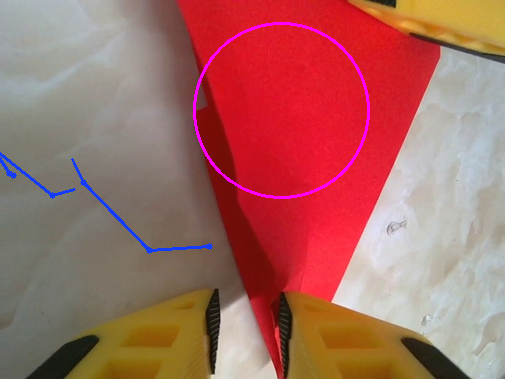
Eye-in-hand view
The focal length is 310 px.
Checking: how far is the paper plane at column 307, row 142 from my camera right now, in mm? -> 103 millimeters
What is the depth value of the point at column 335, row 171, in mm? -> 112 millimeters
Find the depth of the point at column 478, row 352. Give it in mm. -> 219 millimeters
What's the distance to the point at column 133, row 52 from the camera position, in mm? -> 71 millimeters
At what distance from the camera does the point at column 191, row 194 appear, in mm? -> 85 millimeters
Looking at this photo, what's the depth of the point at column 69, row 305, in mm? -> 75 millimeters
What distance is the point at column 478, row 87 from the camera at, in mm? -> 151 millimeters
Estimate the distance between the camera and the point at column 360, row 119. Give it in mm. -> 113 millimeters
